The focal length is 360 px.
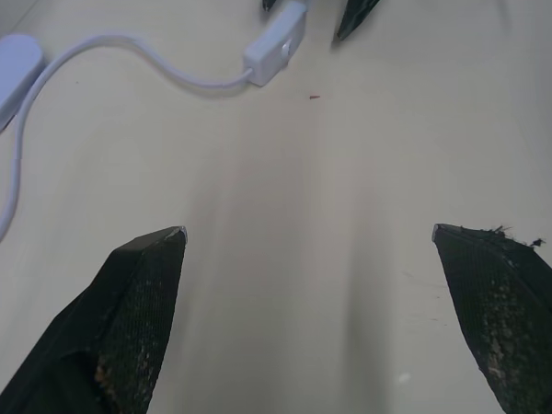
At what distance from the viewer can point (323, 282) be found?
0.566 ft

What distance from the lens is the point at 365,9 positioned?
22.0 centimetres

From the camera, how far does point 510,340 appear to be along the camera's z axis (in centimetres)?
6.9

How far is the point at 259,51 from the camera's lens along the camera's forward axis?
0.713ft

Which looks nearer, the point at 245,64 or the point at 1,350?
the point at 1,350

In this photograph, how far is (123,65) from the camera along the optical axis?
238mm

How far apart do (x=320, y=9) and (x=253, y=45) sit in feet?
0.243

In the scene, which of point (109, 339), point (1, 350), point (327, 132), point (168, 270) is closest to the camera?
point (109, 339)

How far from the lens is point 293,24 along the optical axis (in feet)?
0.739

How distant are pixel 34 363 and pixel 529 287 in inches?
3.35

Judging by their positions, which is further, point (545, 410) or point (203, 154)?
point (203, 154)

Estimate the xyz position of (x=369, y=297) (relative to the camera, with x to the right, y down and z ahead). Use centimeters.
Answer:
(4.4, 4.2, 16.8)

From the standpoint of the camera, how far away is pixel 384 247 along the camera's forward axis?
179 millimetres

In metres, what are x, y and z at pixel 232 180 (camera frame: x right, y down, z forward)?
(-0.024, -0.014, 0.198)

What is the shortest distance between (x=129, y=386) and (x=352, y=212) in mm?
143

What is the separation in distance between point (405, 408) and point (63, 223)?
0.186 m

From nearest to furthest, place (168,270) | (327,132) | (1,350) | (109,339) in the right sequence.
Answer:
(109,339) → (168,270) → (1,350) → (327,132)

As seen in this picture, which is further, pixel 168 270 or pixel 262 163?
pixel 262 163

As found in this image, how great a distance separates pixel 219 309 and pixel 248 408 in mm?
42

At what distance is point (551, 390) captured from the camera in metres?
0.060

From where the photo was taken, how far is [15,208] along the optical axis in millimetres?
195

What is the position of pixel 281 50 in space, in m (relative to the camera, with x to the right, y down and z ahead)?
(0.004, -0.099, 0.227)

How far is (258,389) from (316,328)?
1.40 inches
